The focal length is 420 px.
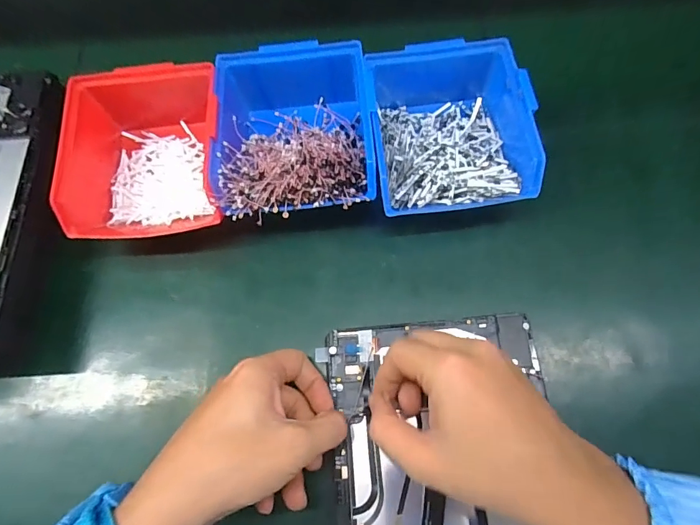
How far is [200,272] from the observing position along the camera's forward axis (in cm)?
35.2

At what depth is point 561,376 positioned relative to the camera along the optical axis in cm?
30.0

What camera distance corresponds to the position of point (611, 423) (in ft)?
0.943

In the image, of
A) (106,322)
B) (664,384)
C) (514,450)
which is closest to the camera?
(514,450)

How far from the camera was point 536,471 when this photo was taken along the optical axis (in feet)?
0.671

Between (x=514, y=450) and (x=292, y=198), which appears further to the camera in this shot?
(x=292, y=198)

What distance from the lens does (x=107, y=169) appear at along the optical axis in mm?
380

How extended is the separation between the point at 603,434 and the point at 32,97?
0.514m

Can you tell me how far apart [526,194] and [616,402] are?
0.166 m

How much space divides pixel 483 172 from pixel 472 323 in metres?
0.123

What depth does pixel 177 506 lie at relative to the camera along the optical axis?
0.669 feet

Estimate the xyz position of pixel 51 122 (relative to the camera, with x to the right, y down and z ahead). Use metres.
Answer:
(-0.236, -0.112, 0.346)

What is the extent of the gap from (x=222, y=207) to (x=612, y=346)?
1.021 feet

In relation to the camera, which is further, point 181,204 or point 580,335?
point 181,204

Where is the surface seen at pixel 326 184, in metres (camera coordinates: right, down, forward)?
(-0.017, -0.060, 0.322)

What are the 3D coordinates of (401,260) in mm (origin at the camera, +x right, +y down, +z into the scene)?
(43, -1, 341)

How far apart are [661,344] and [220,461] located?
0.309m

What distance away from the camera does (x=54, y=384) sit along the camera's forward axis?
329 mm

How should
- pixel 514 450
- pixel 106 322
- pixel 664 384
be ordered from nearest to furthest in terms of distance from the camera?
pixel 514 450, pixel 664 384, pixel 106 322

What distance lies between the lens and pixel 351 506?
0.898 feet

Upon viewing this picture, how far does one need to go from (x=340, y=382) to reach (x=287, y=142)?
0.635 ft

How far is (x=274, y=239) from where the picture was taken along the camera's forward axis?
35.5 cm

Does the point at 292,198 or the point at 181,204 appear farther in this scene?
the point at 181,204
